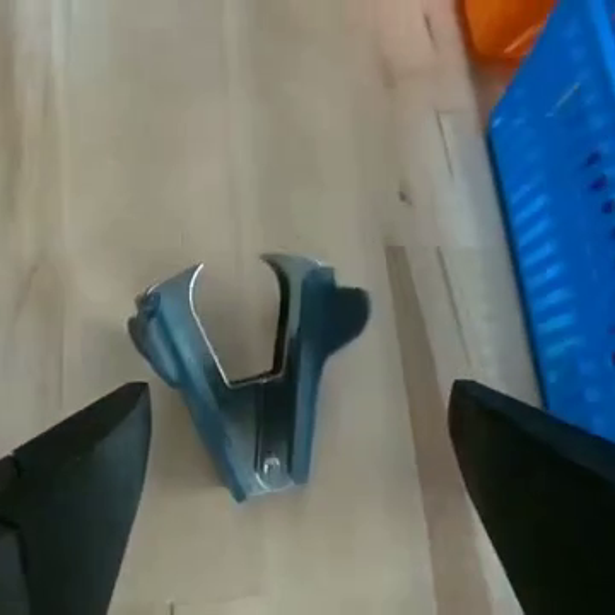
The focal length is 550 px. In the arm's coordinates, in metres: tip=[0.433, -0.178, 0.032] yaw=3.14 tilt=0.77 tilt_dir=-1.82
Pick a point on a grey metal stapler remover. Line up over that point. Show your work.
Grey metal stapler remover: pixel (284, 421)
Going straight down, the gripper lands at: (285, 419)
Gap right in the image ≈ 0.001 m
Gap up in the image ≈ -0.001 m
Image right, in the arm's axes = (cos(yaw), sin(yaw)) = (cos(3.14), sin(3.14)) = (-1.000, 0.002)
Image up, in the arm's axes = (-sin(yaw), cos(yaw)) = (-0.002, -1.000)
Move = gap right * image right + gap up * image up = 0.001 * (-1.000, 0.002) + (-0.001) * (-0.002, -1.000) = (-0.001, 0.001) m
New position = tip + move = (0.433, -0.178) + (-0.001, 0.001) = (0.432, -0.177) m
Distance to move = sqrt((-0.001)^2 + 0.001^2) = 0.001 m
Already lined up (within 0.02 m)? 0.001 < 0.02, so yes
